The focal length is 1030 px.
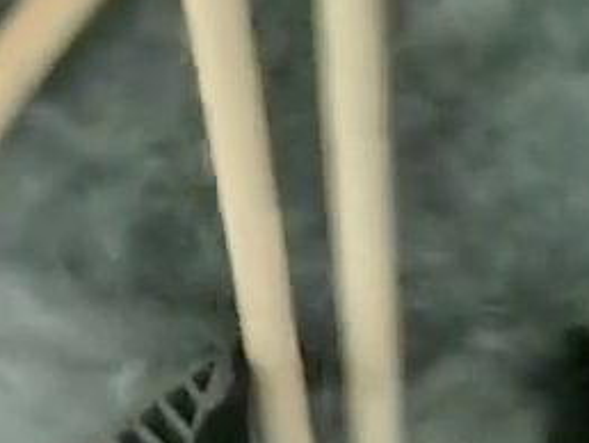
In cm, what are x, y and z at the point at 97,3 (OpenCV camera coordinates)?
(-1.9, -2.1, 10.2)

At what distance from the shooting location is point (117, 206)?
0.11 m

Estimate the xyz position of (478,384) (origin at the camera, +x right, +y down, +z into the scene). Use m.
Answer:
(0.021, 0.019, 0.116)

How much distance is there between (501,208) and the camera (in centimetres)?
10.7

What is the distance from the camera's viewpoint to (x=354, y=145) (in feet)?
0.35

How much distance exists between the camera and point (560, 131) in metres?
0.10

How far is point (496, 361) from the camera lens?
0.377 ft

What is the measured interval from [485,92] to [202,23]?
29mm

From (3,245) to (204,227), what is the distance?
0.072 feet

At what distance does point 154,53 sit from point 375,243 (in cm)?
3.0

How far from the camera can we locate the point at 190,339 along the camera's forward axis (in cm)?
11.8

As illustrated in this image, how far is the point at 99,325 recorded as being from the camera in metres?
0.12

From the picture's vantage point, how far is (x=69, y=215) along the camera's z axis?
11.2 cm

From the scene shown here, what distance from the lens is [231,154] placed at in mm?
108

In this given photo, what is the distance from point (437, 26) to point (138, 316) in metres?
0.05

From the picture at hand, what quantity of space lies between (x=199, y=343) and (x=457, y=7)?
1.87 inches

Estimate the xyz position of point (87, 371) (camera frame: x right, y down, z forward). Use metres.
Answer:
(-0.024, 0.017, 0.120)
